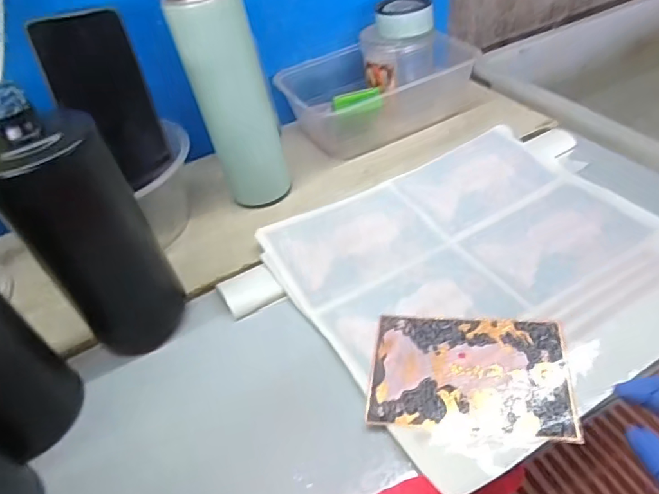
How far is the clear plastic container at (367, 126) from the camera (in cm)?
59.3
